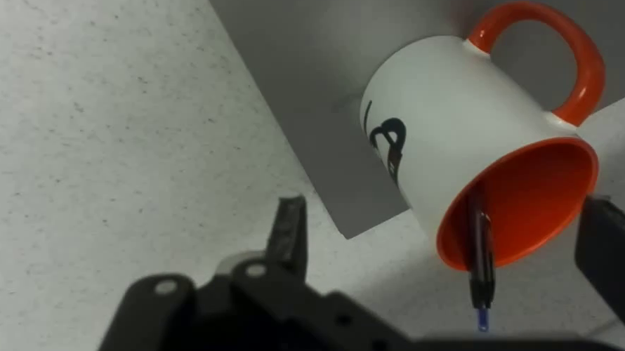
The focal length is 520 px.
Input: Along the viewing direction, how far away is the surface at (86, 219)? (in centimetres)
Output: 31.3 centimetres.
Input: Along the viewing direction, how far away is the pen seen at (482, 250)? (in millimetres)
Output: 245 millimetres.
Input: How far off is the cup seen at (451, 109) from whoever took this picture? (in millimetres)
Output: 232 millimetres.
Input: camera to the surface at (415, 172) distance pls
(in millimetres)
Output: 237 millimetres.
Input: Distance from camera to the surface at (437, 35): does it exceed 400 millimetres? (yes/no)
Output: No.
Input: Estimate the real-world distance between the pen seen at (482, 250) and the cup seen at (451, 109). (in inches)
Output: 2.7 inches.
